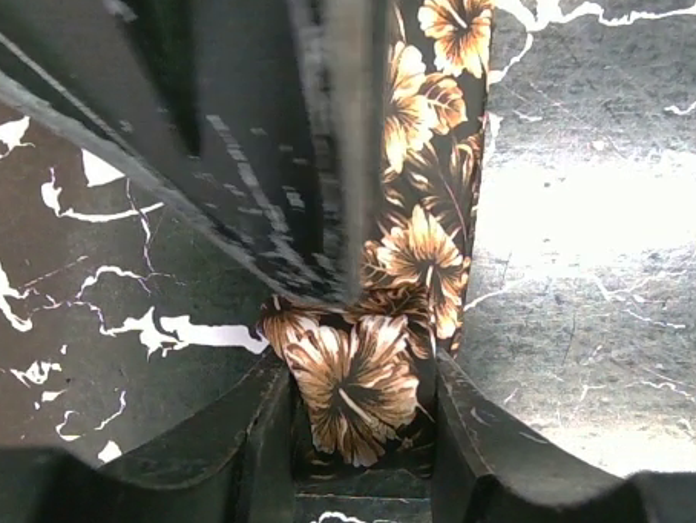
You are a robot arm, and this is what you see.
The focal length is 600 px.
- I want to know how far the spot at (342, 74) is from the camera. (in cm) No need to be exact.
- 7 centimeters
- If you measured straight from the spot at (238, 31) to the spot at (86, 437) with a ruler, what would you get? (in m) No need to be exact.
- 0.13 meters
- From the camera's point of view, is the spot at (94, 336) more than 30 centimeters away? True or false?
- False
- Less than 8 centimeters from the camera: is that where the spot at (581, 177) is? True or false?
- False
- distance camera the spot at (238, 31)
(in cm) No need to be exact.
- 7 centimeters
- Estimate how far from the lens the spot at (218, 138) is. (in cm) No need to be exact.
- 8 centimeters
